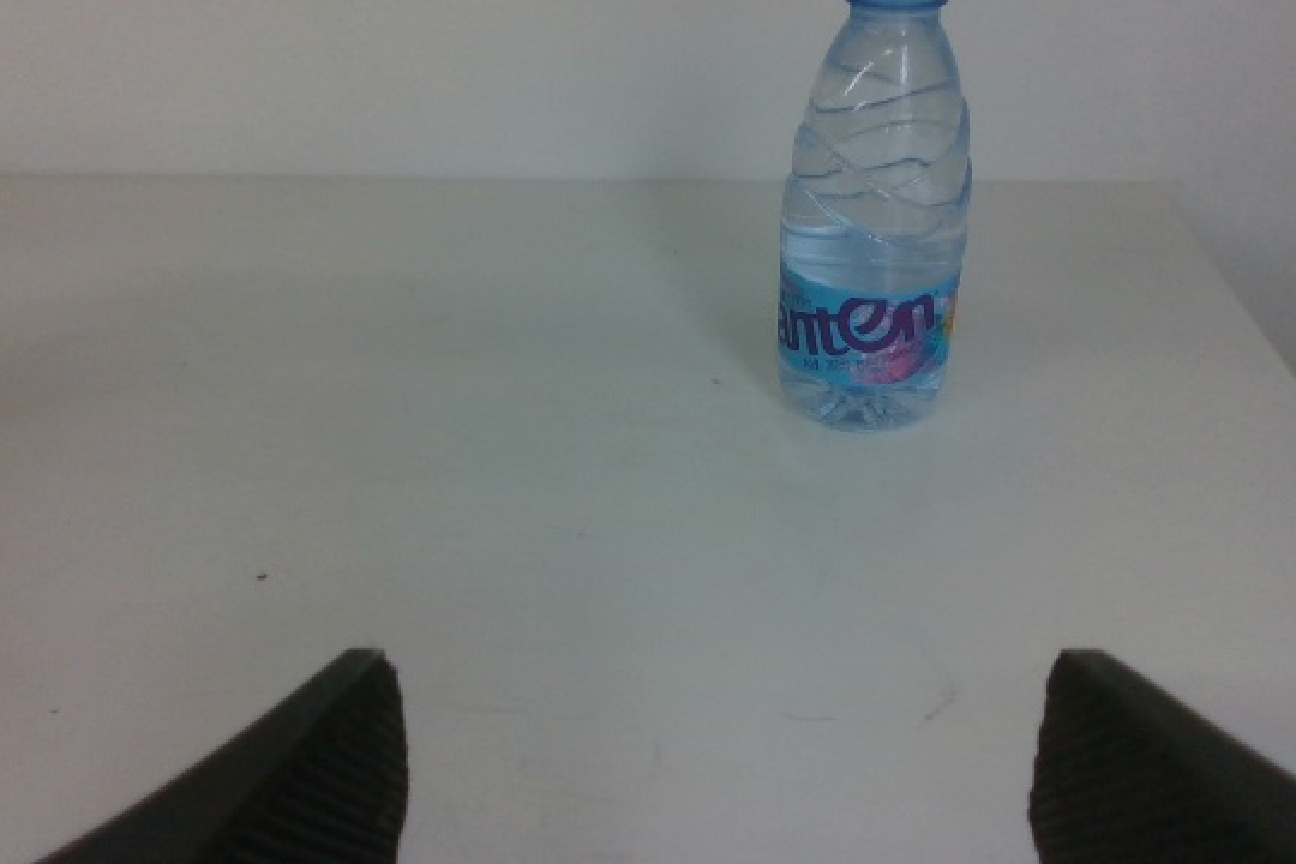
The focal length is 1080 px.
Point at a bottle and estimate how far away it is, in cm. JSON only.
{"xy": [877, 188], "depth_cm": 35.4}
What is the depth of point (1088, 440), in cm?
40.1
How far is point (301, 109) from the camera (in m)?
0.618
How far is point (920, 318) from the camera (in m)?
0.379
